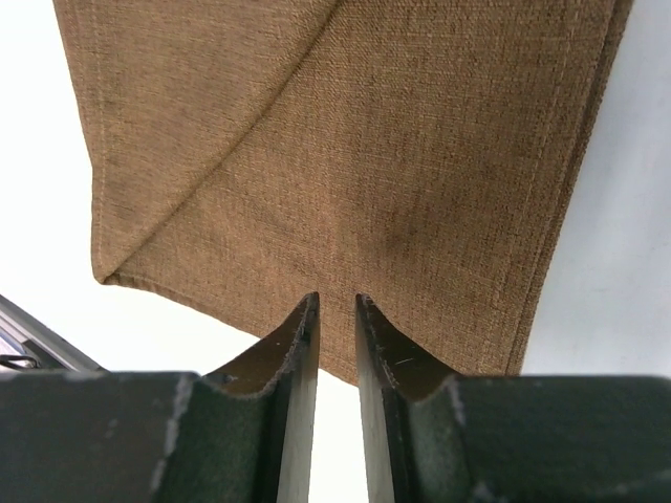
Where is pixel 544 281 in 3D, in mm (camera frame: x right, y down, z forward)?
(68, 13, 138)

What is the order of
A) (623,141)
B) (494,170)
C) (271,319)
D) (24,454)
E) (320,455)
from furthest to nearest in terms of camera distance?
(320,455), (271,319), (494,170), (623,141), (24,454)

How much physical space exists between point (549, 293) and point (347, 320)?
0.289ft

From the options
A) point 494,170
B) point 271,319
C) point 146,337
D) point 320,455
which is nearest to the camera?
point 494,170

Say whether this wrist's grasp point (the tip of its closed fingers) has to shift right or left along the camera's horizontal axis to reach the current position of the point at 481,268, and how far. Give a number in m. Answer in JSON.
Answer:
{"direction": "right", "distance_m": 0.052}

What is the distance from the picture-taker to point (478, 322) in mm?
155

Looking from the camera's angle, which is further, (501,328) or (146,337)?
(146,337)

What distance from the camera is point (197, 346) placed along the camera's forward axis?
0.278 m

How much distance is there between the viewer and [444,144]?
140mm

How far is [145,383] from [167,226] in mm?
219

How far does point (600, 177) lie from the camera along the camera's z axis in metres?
0.119

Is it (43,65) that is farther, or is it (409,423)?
(43,65)

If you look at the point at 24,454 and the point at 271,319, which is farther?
the point at 271,319

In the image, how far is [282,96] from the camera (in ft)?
0.552

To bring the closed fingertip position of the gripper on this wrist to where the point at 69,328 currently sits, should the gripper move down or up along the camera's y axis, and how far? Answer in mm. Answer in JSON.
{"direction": "down", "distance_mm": 68}

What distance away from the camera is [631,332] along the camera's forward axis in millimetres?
129

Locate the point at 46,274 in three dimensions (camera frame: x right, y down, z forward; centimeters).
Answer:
(-27.5, 3.1, 38.2)

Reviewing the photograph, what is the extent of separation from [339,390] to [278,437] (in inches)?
6.42

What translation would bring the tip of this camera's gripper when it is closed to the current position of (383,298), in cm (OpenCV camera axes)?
(1.9, 0.7, 2.8)

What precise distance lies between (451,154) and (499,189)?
0.020 meters

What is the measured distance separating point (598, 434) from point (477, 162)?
4.56 inches

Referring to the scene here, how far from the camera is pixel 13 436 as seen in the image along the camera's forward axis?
3.3 cm

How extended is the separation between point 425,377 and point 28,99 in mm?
328

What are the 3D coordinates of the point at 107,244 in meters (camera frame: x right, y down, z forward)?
(-0.144, 0.002, 0.253)

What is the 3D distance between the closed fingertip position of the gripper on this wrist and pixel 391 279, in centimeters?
3.2

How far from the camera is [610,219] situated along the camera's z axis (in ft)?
0.398

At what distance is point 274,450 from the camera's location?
61 mm
